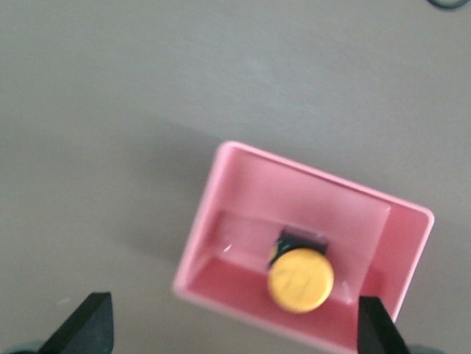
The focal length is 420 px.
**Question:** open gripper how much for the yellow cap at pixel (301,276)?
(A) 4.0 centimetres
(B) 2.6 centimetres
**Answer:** (A) 4.0 centimetres

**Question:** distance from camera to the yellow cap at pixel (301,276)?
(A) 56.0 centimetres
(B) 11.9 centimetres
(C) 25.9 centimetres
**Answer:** (C) 25.9 centimetres

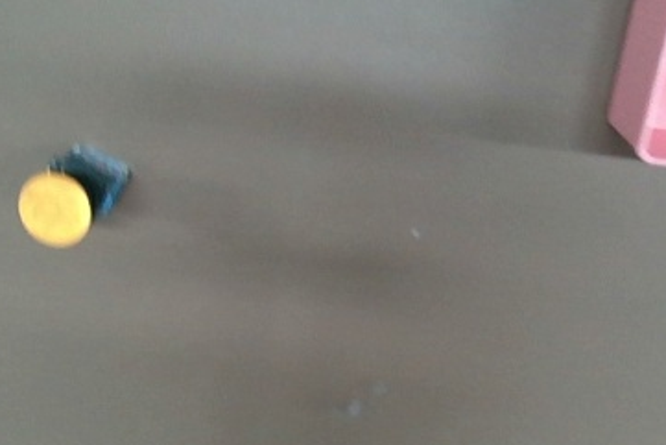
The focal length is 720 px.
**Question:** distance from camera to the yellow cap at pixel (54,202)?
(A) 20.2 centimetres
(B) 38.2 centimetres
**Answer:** (B) 38.2 centimetres

